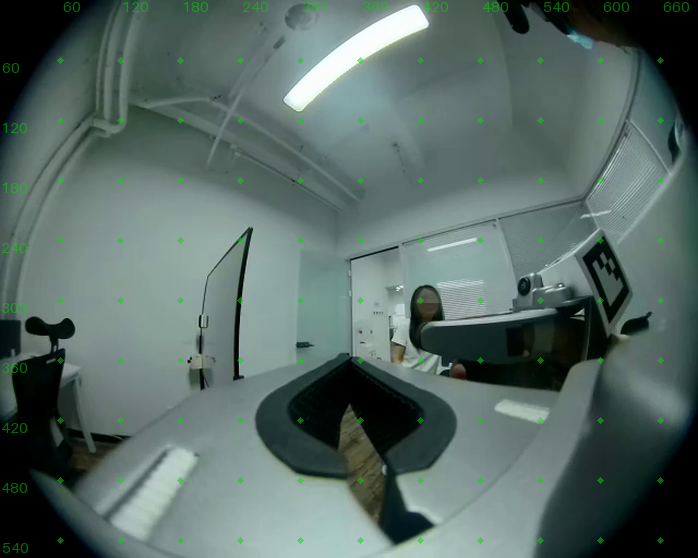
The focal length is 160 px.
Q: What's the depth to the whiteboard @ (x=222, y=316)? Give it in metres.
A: 0.68
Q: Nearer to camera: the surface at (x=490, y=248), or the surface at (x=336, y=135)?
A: surface at (x=490, y=248)
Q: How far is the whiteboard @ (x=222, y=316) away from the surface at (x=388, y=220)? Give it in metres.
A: 2.50
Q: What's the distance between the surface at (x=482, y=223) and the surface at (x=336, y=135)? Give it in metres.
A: 2.24
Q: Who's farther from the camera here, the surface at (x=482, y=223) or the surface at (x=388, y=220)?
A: surface at (x=388, y=220)
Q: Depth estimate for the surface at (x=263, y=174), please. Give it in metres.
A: 2.05
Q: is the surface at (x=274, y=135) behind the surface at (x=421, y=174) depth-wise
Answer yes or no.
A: no
